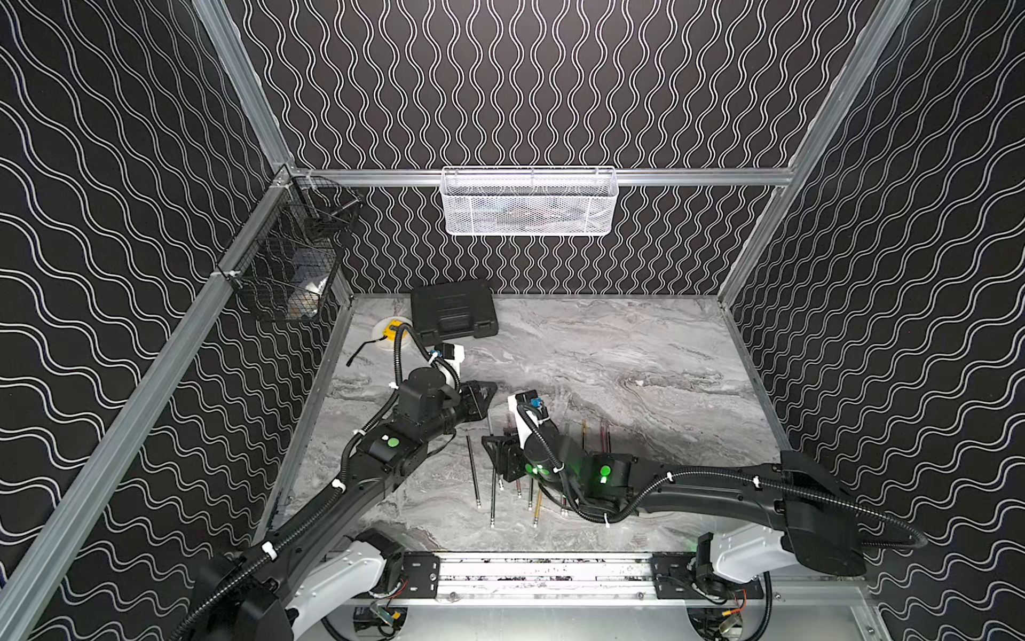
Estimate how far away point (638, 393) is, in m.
1.024
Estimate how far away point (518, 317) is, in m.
1.183
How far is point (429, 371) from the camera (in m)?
0.620
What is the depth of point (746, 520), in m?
0.462
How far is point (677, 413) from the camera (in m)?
0.987
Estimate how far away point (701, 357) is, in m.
1.093
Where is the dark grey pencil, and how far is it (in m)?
(472, 467), 0.891 m
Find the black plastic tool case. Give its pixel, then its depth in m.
(462, 309), 1.141 m
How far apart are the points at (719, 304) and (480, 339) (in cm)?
75.0
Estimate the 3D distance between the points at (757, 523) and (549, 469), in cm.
25.0
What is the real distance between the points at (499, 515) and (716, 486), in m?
0.487
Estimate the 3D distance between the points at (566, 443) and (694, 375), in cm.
64.6
